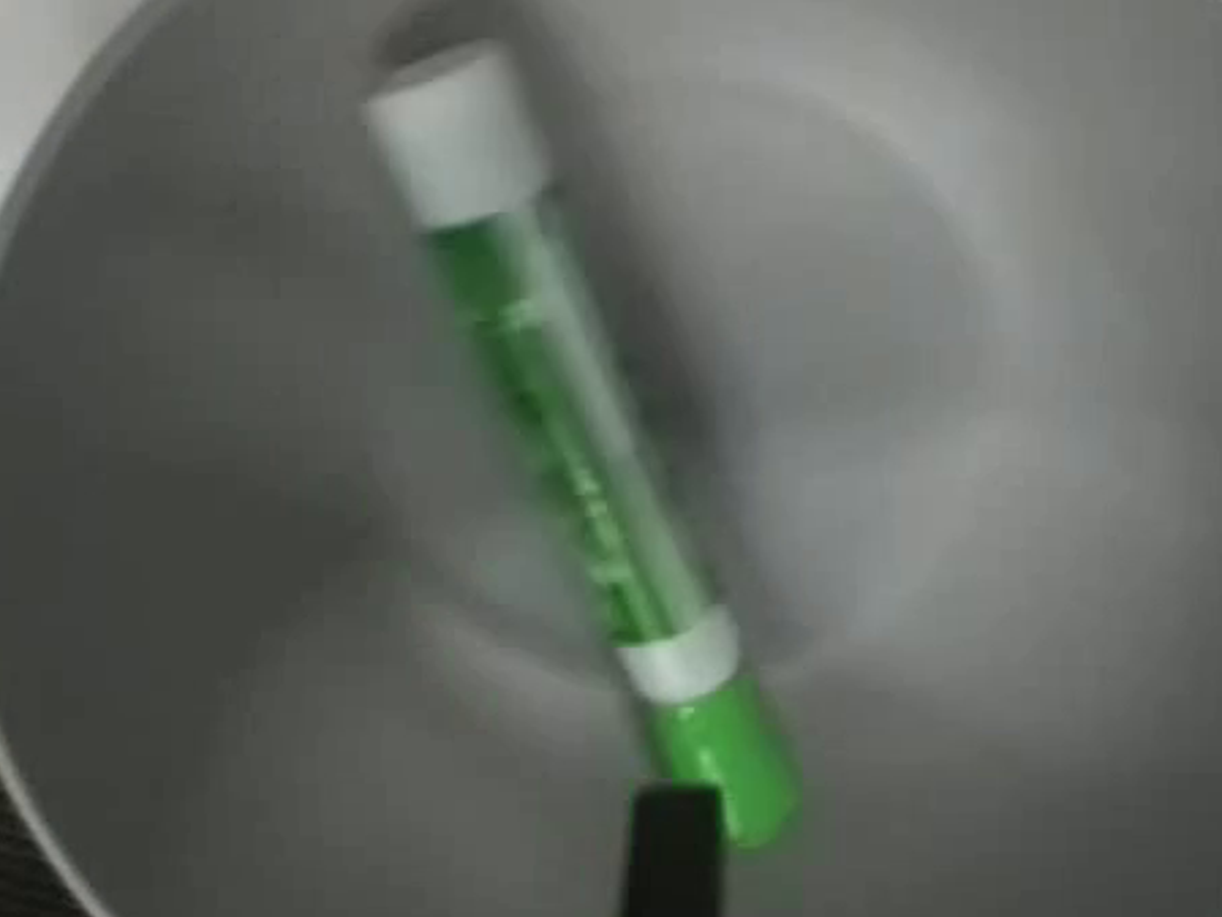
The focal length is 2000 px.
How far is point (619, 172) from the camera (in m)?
0.267
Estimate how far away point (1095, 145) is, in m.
0.253
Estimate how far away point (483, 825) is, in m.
0.286
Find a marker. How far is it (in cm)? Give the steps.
Pixel: (578, 439)
Edges: (424, 59), (769, 838)
Span in the image = √((769 − 424)² + (838 − 59)²) = 852 px
Physical span ≈ 11.8 cm
Depth = focal length × physical span / span in the image = 2000 × 11.8 / 852 = 27.7 cm
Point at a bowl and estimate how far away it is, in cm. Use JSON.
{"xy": [1149, 368], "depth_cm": 26.9}
